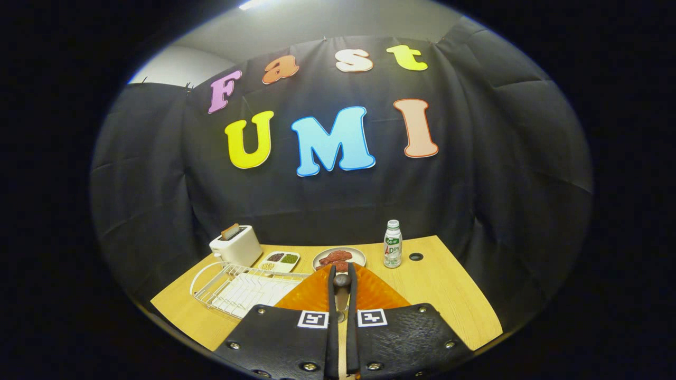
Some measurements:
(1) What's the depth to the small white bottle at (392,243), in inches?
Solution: 19.9 inches.
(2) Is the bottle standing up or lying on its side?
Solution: The bottle is standing upright.
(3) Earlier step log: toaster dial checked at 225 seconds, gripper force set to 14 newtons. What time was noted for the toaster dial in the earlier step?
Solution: The toaster dial was noted at 225 seconds.
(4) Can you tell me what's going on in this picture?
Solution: A gripper with orange fingers reaches over a wooden table holding a white toaster, a wire rack, a divided tray, a plate of food and a bottle, with colorful letters on a black curtain behind.
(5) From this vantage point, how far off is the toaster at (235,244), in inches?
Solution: 22.3 inches.
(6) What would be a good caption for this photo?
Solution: A gripper's view of a tabletop kitchen setup beneath colorful letters.
